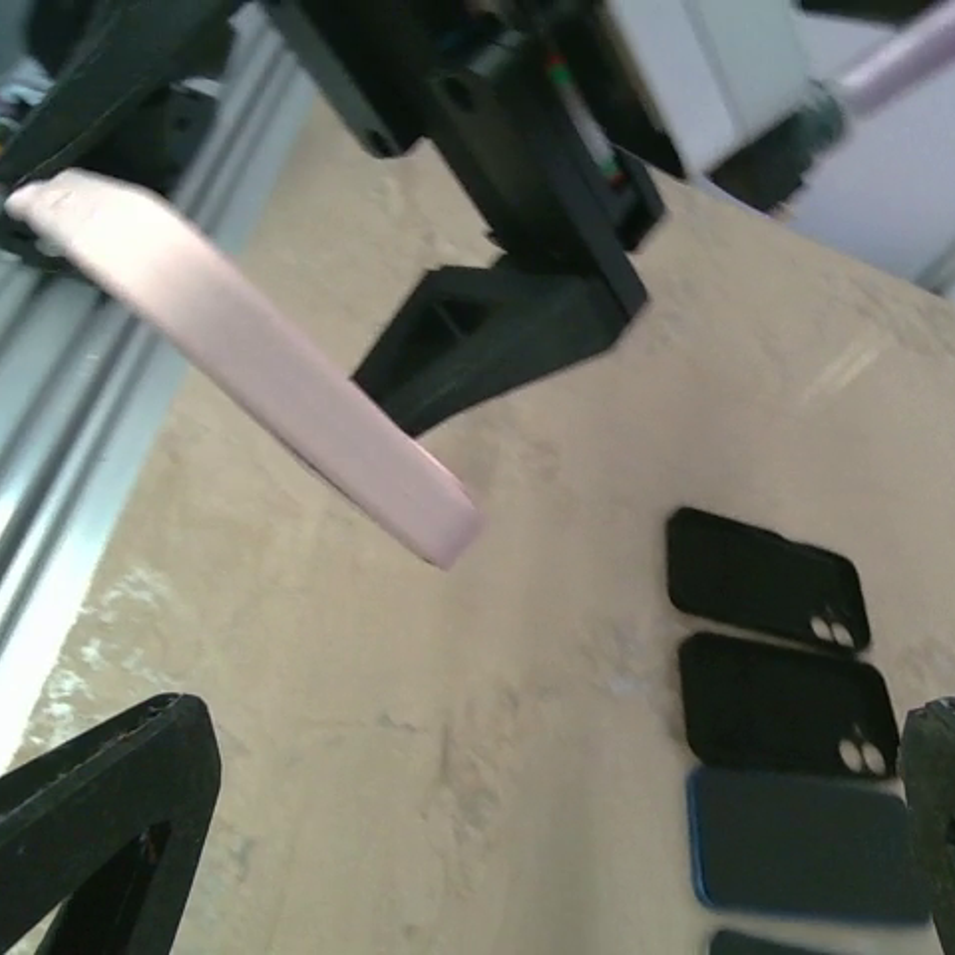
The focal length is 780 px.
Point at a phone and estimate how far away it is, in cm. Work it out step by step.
Position in the image: (782, 844)
Edges: (802, 915), (815, 778)
Size in the image = √((815 − 802)² + (915 − 778)²) = 138 px
Physical size ≈ 7.2 cm
Depth = focal length × physical size / size in the image = 780 × 7.2 / 138 = 40.7 cm
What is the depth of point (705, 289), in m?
0.68
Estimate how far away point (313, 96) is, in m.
0.61
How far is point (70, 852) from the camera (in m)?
0.07
